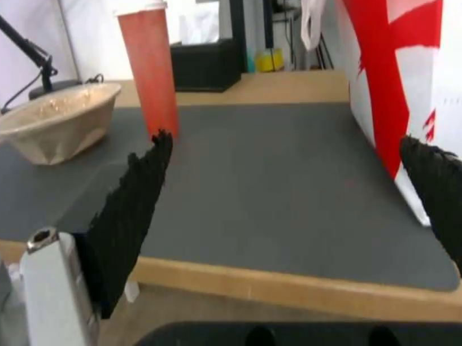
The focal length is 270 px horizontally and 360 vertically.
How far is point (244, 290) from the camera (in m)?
0.253
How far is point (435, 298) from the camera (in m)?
0.211
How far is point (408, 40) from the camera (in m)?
0.251
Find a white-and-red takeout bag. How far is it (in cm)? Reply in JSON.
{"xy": [444, 52], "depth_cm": 23.0}
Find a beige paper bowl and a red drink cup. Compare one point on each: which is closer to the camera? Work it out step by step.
Beige paper bowl: at (56, 119), depth ≈ 42.2 cm
Red drink cup: at (148, 75), depth ≈ 46.6 cm
Compare the depths: 42.2 < 46.6
Answer: beige paper bowl
